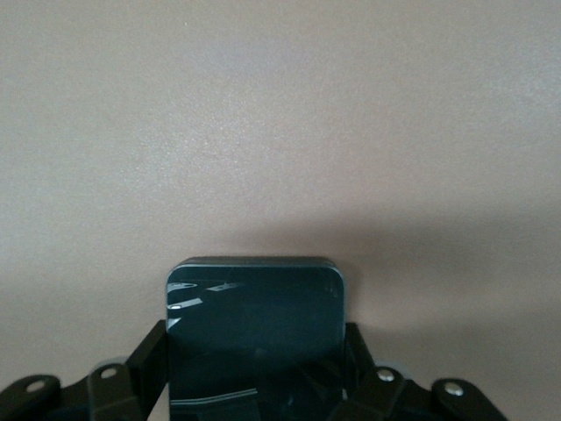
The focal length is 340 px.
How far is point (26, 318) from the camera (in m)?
0.163
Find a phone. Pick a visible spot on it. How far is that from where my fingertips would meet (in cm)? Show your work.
Where the fingertips would meet: pixel (260, 335), depth ≈ 16.4 cm
Phone: pixel (256, 324), depth ≈ 13.3 cm
Ahead = object depth - fingertip depth = 13.3 - 16.4 = -3.1 cm
Right of the fingertips ≈ 0.0 cm
Down from the fingertips ≈ -1.6 cm
Distance = √(ahead² + right² + down²) = √((-3.1)² + 0.0² + (-1.6)²) = 3.5 cm
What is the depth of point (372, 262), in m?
0.147
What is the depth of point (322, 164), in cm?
14.8
